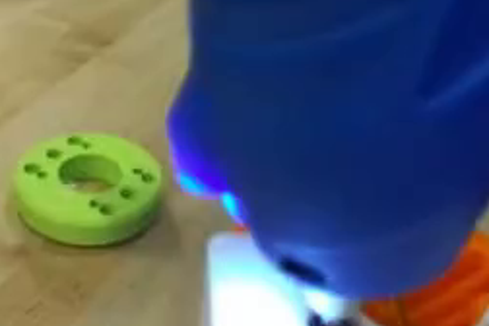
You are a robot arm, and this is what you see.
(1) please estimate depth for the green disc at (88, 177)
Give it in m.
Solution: Looks like 0.440 m.
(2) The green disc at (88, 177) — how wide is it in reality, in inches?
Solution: My estimate is 3.3 in.
